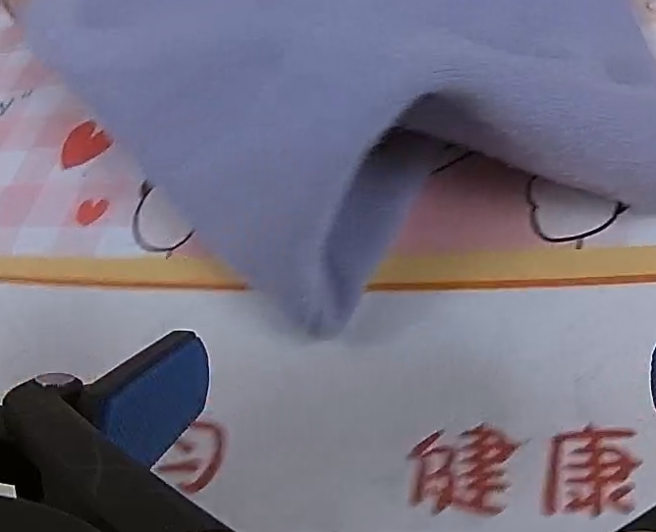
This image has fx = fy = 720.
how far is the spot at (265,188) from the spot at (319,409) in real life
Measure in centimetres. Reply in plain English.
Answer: Going straight from the spot at (319,409) to the spot at (265,188) covers 6.9 centimetres.
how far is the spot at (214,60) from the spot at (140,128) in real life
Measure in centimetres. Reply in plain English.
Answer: Going straight from the spot at (140,128) to the spot at (214,60) covers 3.8 centimetres.
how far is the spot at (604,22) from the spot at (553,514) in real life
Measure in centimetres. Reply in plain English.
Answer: Going straight from the spot at (553,514) to the spot at (604,22) covers 18.7 centimetres.
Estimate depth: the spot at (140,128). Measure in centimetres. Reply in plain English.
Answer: The spot at (140,128) has a depth from the camera of 25.0 centimetres.
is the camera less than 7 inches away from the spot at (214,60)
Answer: No
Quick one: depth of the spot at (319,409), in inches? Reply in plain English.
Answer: The estimated depth of the spot at (319,409) from the camera is 8.8 inches.
